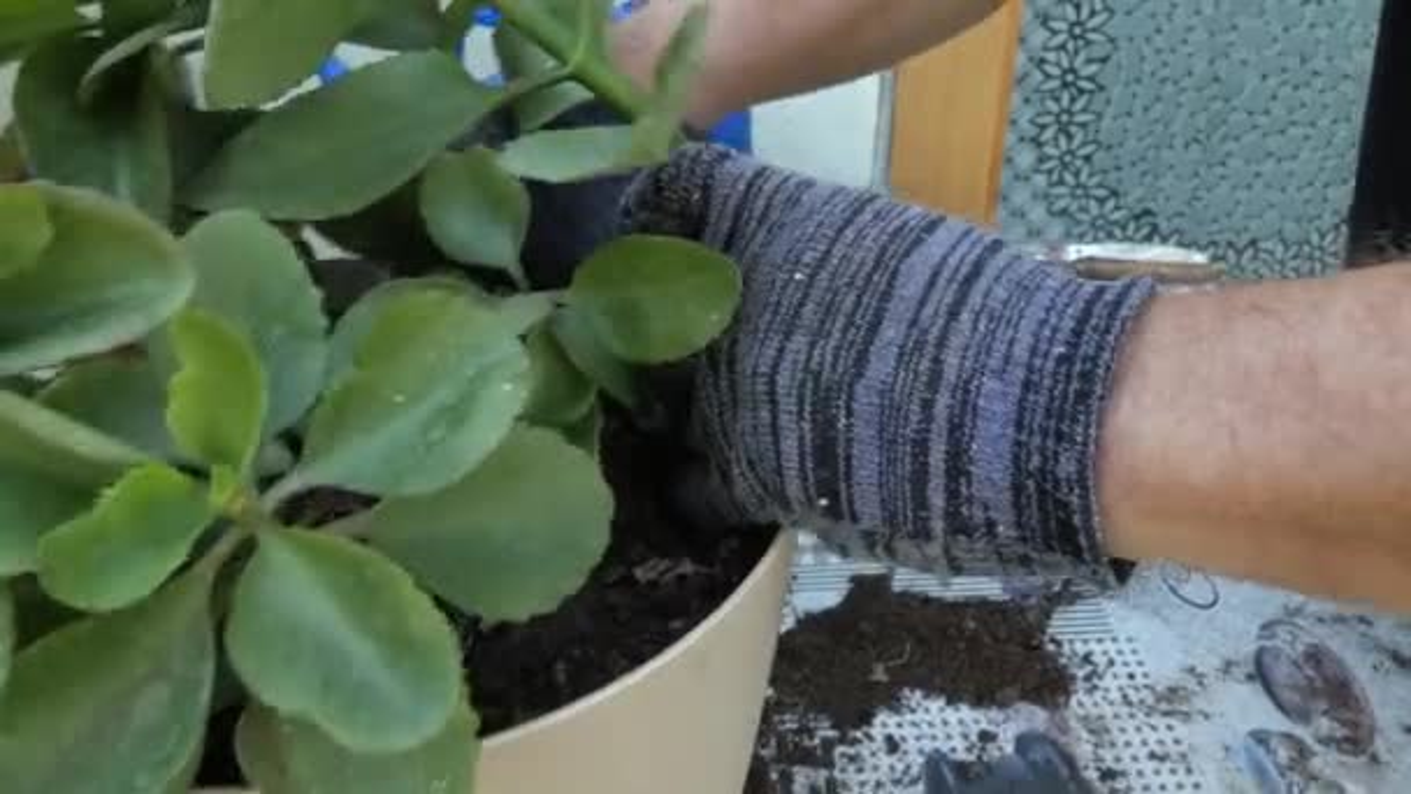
### What depth would a depth sensor at the camera report for the thick fleshy leaf at pixel (346, 140)? Round it.
~65 cm

### Say whether pixel (135, 391) sits closer to the lens than the speckled grey glove cuff does. (Y/N)
Y

### Please tell me the depth of the green leaf with water droplet at pixel (504, 528) as seen from the camera. Round it.
~61 cm

### Work out how far pixel (569, 495) is from the camera's viewpoint. Round it.
~61 cm

### Work out how far the speckled grey glove cuff at pixel (894, 374) is from the thick fleshy leaf at pixel (346, 140). Round it.
~16 cm

### How far does the camera sit from pixel (49, 66)? Round it.
~65 cm

### how far pixel (135, 391) from the green leaf with water droplet at pixel (504, 528)
Round it.
~9 cm

